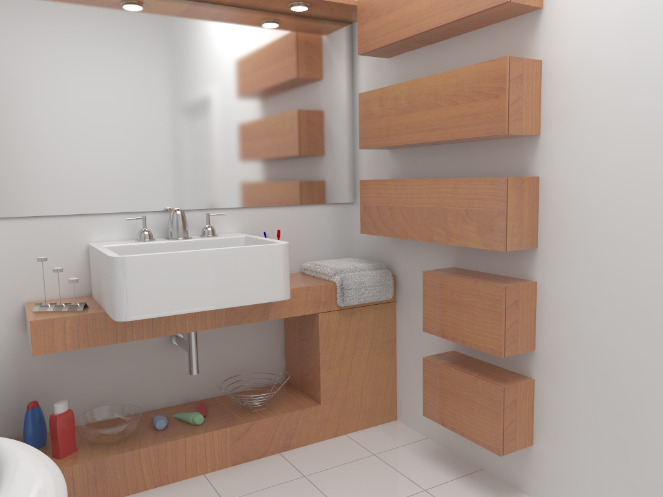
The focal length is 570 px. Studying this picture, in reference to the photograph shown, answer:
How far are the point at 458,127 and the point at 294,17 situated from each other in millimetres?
1113

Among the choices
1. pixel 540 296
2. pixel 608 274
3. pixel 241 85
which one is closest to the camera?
pixel 608 274

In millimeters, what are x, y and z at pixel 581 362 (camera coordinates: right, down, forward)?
(809, 370, 1857)

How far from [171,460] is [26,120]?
141 centimetres

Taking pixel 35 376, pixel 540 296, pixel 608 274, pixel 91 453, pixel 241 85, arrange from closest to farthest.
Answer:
pixel 608 274 < pixel 540 296 < pixel 91 453 < pixel 35 376 < pixel 241 85

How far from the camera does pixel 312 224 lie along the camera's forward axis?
9.34 ft

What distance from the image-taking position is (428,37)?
2237mm

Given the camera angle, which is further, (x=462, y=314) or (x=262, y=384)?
(x=262, y=384)

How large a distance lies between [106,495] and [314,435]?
34.3 inches

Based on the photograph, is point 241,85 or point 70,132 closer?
point 70,132

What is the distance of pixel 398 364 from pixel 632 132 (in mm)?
1496

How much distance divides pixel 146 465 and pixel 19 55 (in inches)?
63.4

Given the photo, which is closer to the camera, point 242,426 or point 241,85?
point 242,426

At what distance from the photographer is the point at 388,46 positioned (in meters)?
2.39

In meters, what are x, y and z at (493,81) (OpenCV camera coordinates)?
(0.53, -0.55, 1.87)

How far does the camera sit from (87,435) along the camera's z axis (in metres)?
2.14

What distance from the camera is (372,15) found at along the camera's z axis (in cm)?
242

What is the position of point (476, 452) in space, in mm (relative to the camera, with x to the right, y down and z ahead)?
(583, 823, 2313)

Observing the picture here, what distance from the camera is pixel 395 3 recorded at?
228cm

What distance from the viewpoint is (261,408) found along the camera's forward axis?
8.26 ft

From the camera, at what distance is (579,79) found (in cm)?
179

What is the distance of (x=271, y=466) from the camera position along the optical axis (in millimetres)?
2344

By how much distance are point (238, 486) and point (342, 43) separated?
207 centimetres
